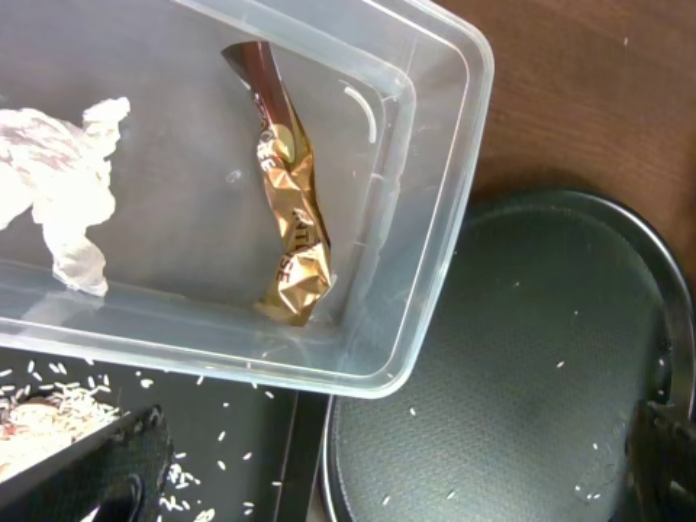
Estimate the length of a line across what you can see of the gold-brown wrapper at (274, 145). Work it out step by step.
Real span ≈ 15.7 cm
Edge pixels: (261, 42), (299, 325)
Span in the image = sqrt((299 - 261)^2 + (325 - 42)^2) = 286 px
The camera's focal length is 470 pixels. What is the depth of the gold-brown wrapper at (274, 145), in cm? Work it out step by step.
Depth = focal length * real span / span in the image = 470 * 15.7 / 286 = 25.8 cm
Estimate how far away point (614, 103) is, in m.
0.399
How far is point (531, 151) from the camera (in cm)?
37.1
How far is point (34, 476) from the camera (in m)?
0.065
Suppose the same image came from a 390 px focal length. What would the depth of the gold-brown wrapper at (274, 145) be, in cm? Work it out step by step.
Depth = focal length * real span / span in the image = 390 * 15.7 / 286 = 21.4 cm
